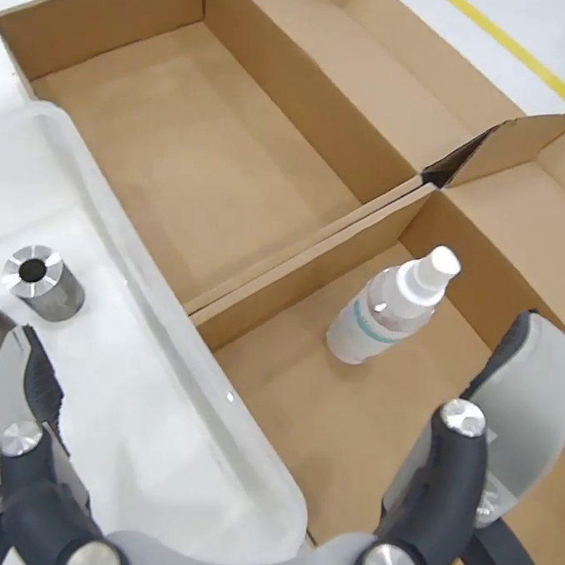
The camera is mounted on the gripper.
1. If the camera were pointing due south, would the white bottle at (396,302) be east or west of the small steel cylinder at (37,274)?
west
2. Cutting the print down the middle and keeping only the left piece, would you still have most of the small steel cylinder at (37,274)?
yes
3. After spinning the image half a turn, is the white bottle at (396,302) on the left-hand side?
yes
